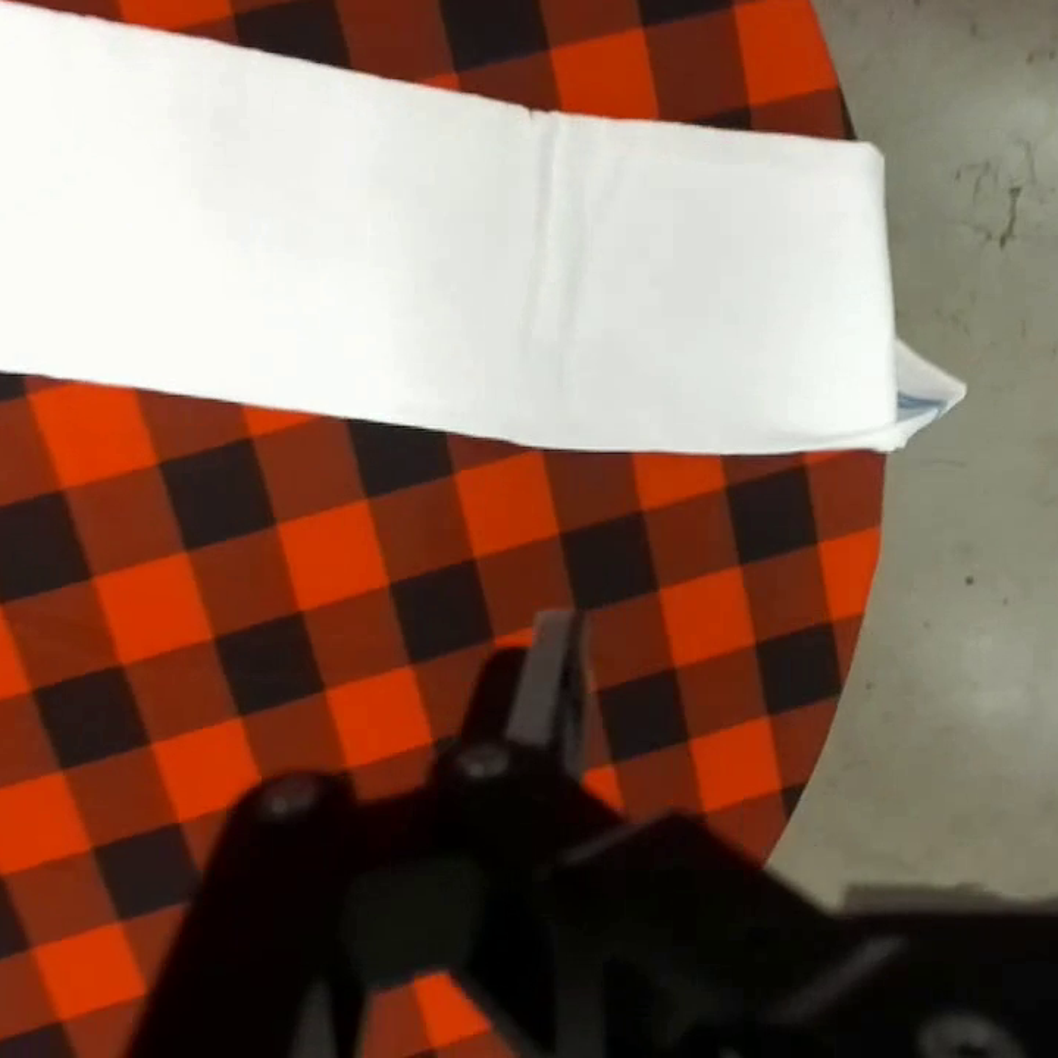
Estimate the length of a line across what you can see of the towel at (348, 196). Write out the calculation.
Actual span: about 13.7 cm
Opposite edges: (318, 413), (365, 75)
Span in the image = sqrt((365 - 318)^2 + (413 - 75)^2) = 341 px
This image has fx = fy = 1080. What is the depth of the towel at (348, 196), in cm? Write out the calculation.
Depth = focal length * actual span / span in the image = 1080 * 13.7 / 341 = 43.4 cm
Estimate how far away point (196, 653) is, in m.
0.473
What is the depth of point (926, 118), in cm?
120.0
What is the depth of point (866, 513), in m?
0.510
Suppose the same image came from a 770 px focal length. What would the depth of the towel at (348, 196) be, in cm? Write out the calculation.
Depth = focal length * actual span / span in the image = 770 * 13.7 / 341 = 30.9 cm
